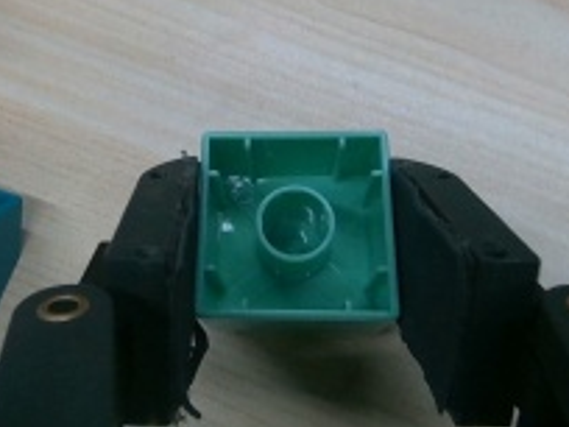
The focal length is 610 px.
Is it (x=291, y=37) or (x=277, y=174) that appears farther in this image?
(x=291, y=37)

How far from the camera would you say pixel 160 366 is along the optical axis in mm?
74

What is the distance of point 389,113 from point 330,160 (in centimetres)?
4.0

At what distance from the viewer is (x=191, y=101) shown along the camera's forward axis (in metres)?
0.132

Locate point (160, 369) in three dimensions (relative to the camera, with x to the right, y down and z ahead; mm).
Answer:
(-15, 19, 74)

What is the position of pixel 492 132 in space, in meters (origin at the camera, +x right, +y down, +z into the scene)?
(0.043, -0.017, 0.129)

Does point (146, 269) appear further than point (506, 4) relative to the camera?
No

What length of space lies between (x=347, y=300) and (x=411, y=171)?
0.071ft

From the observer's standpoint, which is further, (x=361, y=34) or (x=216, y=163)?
(x=361, y=34)

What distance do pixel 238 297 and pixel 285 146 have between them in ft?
0.079

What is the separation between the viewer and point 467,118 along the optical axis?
0.130 metres

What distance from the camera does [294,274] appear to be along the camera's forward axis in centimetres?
9.0

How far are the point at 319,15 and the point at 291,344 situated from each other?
0.245 ft

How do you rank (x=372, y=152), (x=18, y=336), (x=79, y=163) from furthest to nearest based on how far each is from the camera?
(x=79, y=163) → (x=372, y=152) → (x=18, y=336)

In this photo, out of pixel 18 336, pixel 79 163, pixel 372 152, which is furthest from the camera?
pixel 79 163

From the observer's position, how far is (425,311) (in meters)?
0.083

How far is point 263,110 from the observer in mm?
131

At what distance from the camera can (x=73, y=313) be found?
67 millimetres

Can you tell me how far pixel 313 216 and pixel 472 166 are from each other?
0.049 meters

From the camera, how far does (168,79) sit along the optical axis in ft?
0.439

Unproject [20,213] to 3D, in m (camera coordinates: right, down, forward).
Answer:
(-0.052, 0.000, 0.117)

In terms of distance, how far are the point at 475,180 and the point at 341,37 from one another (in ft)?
0.141

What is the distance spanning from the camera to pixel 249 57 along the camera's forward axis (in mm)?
135
